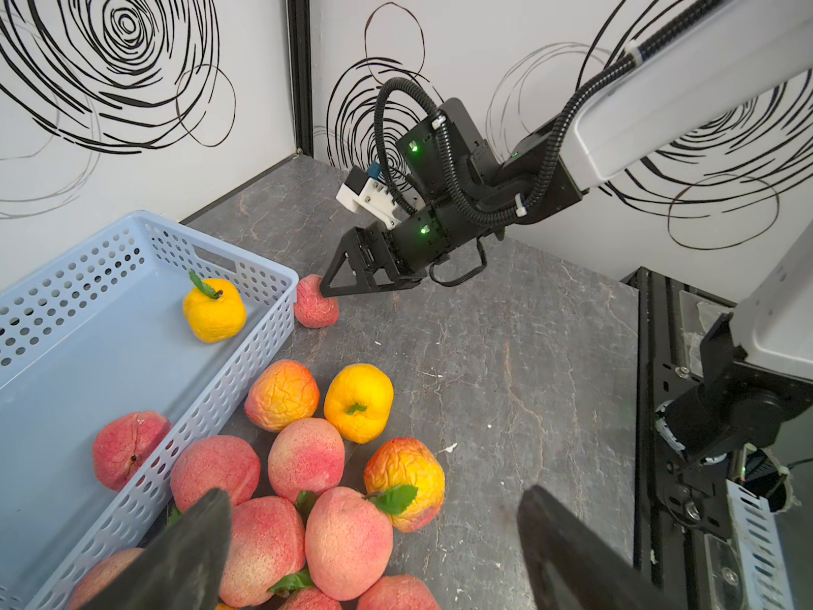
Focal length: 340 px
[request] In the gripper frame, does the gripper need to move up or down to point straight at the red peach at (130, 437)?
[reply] Down.
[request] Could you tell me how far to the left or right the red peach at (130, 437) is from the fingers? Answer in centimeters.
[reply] Left: 21.0 cm.
